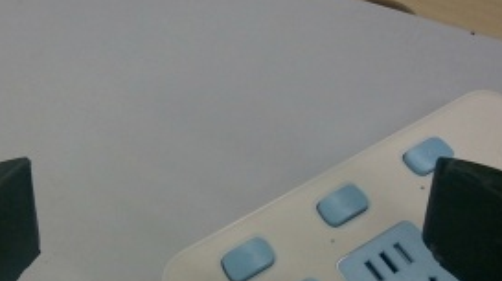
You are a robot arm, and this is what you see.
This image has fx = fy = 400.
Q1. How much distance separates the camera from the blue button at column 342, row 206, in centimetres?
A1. The blue button at column 342, row 206 lies at roughly 15.0 centimetres from the camera.

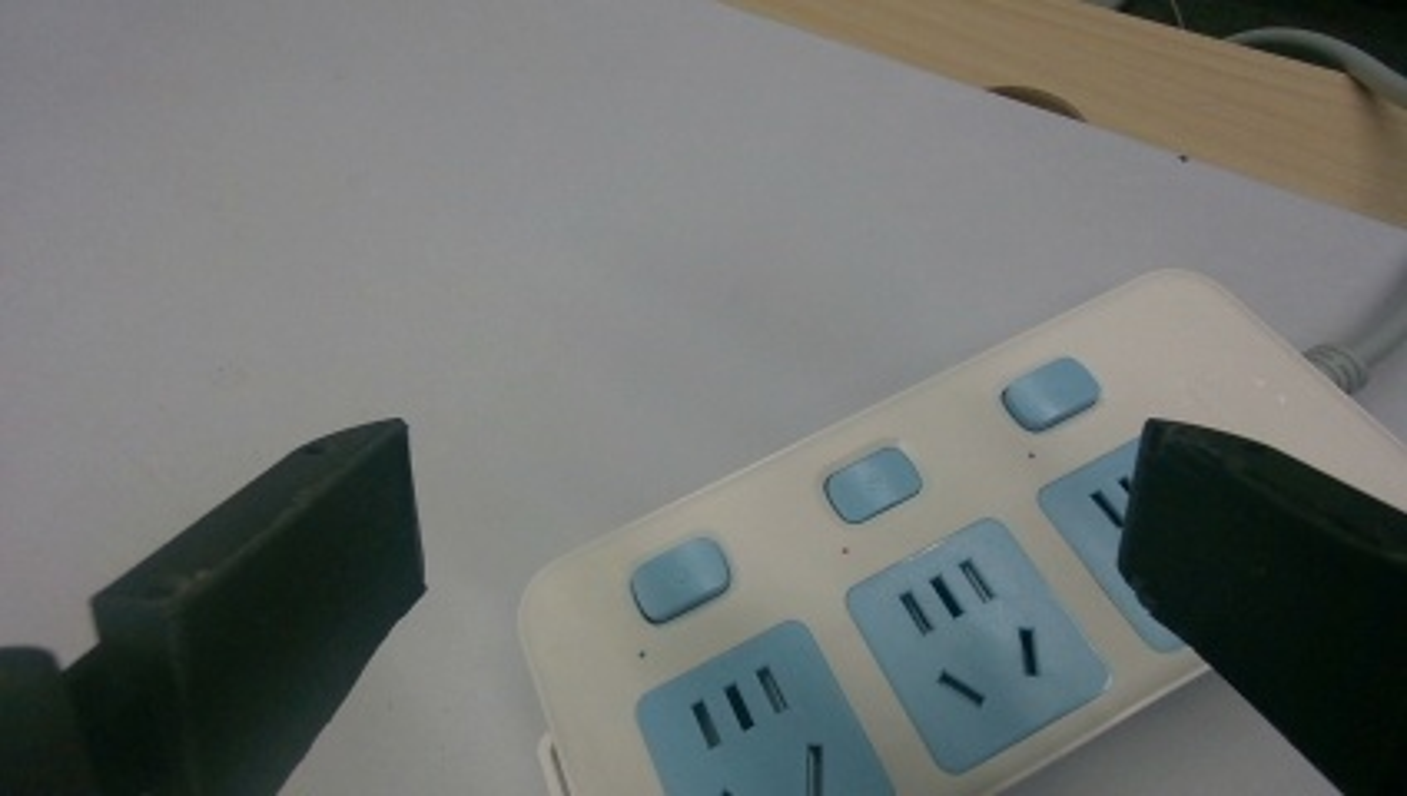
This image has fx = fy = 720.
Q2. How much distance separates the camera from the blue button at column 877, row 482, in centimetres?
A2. The blue button at column 877, row 482 lies at roughly 14.3 centimetres from the camera.

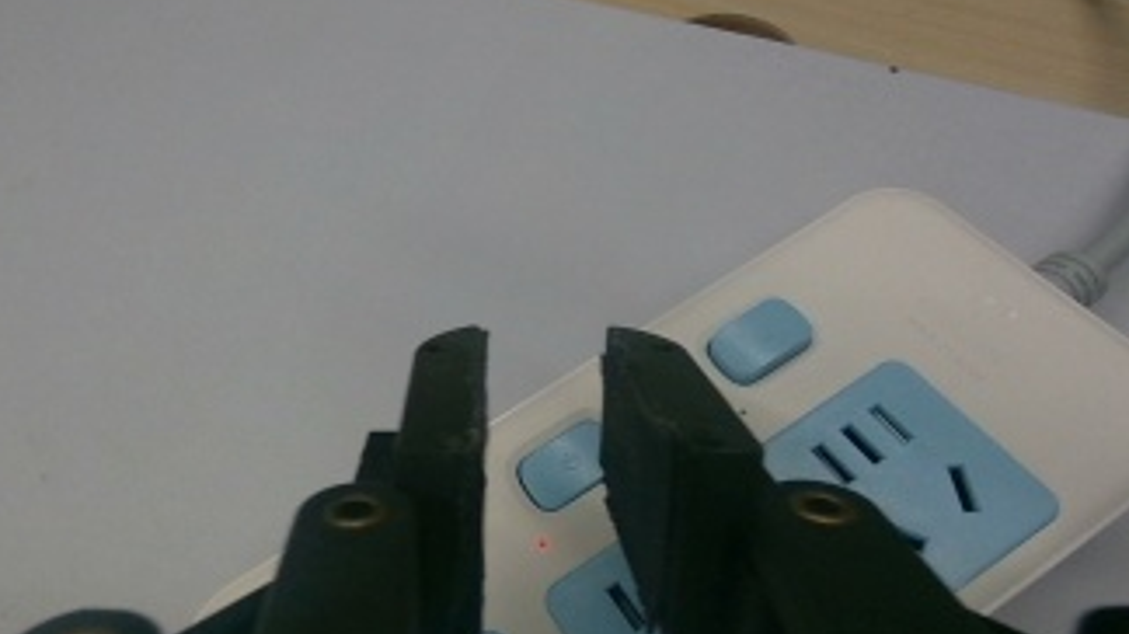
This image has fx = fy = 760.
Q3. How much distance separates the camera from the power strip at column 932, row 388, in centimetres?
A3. The power strip at column 932, row 388 lies at roughly 13.0 centimetres from the camera.

